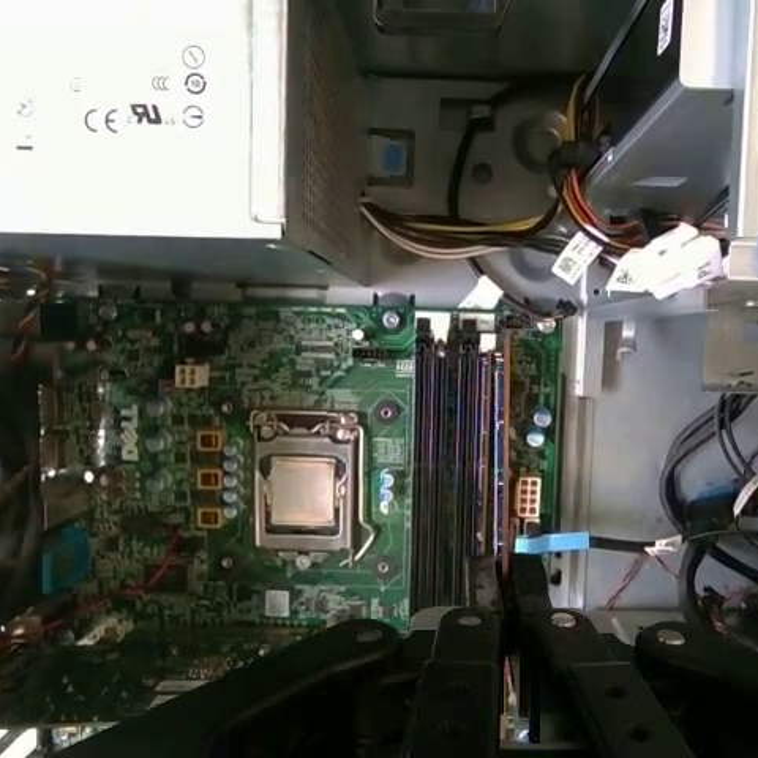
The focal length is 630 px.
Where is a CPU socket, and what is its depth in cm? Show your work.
Position in the image: (311, 450)
Endpoints: (307, 411), (307, 551)
Size in the image = 551 - 411 = 140 px
Physical size ≈ 6.7 cm
Distance from the camera = focal length · physical size / size in the image = 630 · 6.7 / 140 = 30.1 cm
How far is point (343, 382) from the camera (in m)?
0.294
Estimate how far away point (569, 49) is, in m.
0.246
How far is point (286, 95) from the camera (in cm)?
14.6
